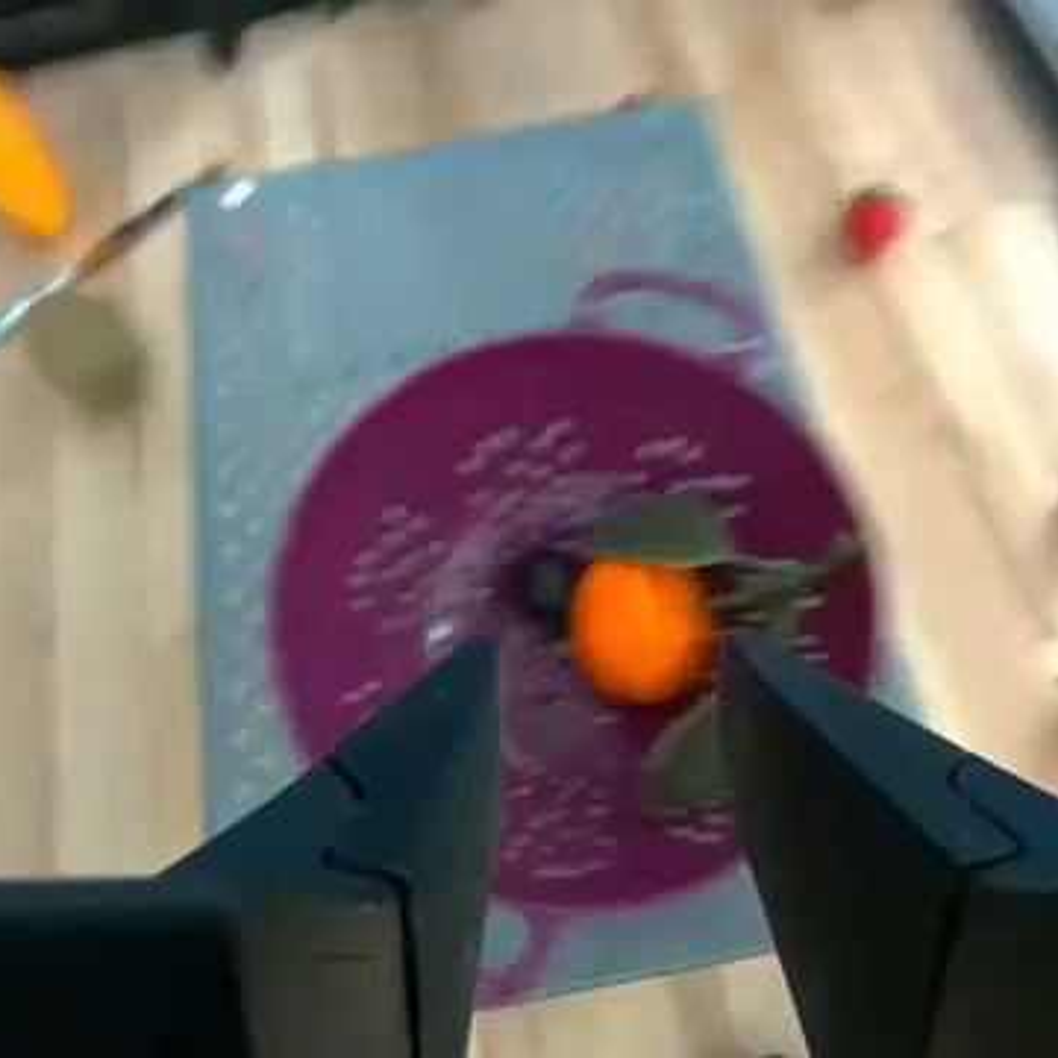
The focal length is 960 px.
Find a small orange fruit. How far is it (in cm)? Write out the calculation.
Pixel: (642, 627)
Edges: (571, 631), (712, 631)
Apparent span = 712 - 571 = 141 px
Real span ≈ 3.8 cm
Distance = focal length × real span / apparent span = 960 × 3.8 / 141 = 25.9 cm
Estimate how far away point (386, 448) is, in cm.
27.9
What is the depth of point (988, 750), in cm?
41.0
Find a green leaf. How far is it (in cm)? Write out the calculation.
Pixel: (668, 530)
Edges: (595, 530), (727, 530)
Apparent span = 727 - 595 = 132 px
Real span ≈ 3.8 cm
Distance = focal length × real span / apparent span = 960 × 3.8 / 132 = 27.6 cm
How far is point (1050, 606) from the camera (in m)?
0.434
